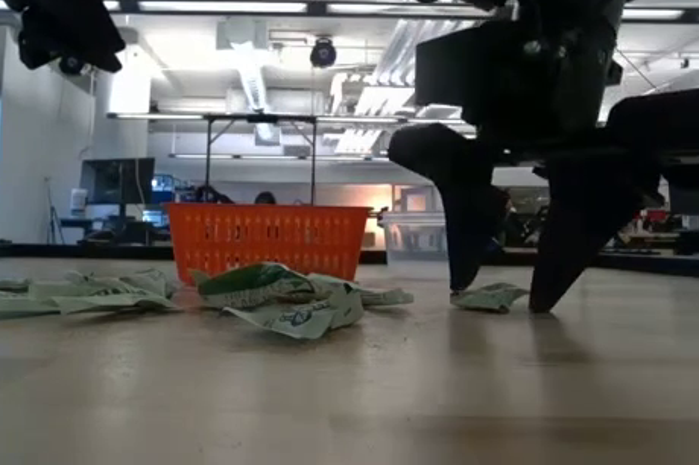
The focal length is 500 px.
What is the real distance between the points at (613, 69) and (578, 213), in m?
0.100
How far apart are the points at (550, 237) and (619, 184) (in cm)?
3.8
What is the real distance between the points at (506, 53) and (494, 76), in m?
0.013
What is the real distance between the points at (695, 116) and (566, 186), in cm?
5.7
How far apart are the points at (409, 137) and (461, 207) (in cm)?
6.0
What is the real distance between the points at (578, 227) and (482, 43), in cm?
10.1
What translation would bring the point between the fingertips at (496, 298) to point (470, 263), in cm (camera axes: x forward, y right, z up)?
2.4, -0.5, 1.5
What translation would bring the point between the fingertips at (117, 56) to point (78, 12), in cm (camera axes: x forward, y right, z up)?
-3.2, -1.9, 2.5
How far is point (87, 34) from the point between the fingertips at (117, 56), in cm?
4.5
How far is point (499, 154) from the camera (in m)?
0.300
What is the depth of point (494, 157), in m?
0.297
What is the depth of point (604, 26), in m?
0.264
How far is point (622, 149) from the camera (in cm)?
21.0
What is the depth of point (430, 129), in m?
0.317
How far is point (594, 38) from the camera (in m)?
0.261
